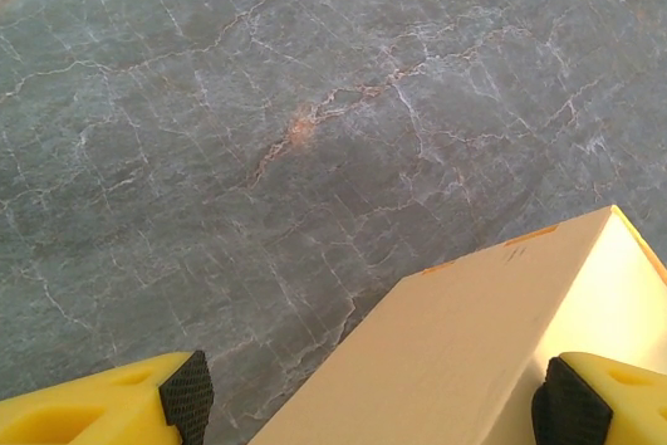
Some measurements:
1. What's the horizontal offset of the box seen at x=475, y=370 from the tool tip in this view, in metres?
0.020 m right
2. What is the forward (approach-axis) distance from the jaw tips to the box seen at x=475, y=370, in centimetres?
0.5 cm
